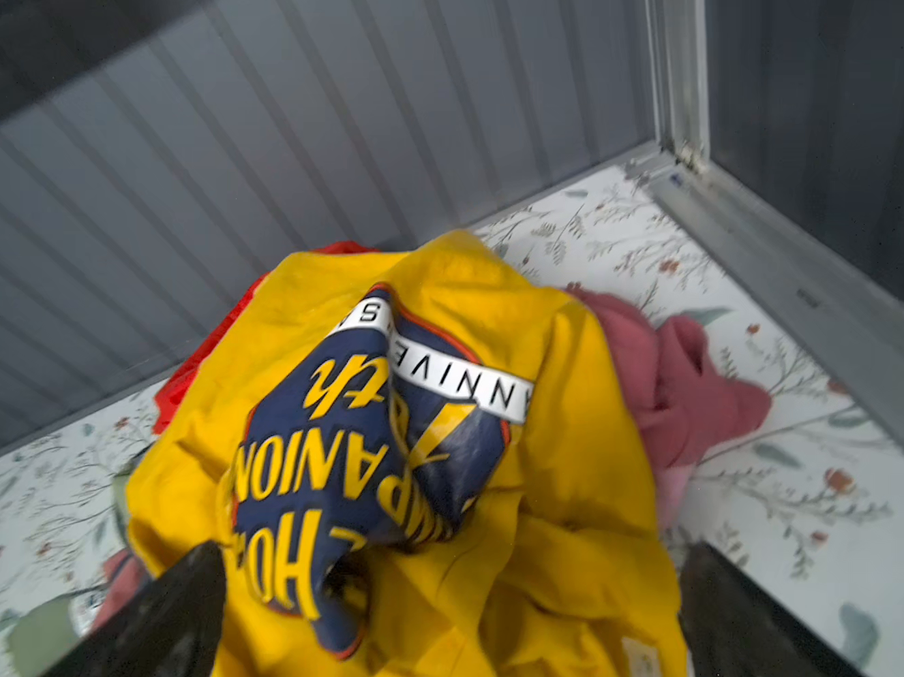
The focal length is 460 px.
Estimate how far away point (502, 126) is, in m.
0.48
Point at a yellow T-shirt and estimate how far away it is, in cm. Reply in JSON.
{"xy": [531, 473], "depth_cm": 22.6}
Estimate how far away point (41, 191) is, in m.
0.44
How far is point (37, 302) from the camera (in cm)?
51.0
